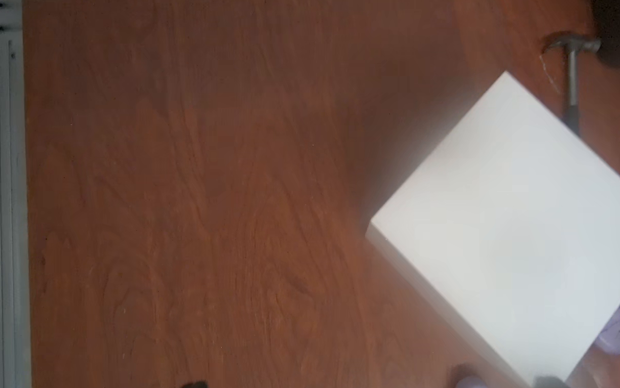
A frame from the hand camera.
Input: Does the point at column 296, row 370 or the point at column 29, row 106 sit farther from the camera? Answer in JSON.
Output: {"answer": "point at column 29, row 106"}
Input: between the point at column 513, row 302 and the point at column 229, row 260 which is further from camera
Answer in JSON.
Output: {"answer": "point at column 229, row 260"}
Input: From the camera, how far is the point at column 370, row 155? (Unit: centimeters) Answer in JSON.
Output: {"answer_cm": 39.4}
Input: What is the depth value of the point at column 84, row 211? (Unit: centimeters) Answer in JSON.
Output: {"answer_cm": 42.9}
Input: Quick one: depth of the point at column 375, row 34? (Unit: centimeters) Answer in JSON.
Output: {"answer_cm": 41.8}
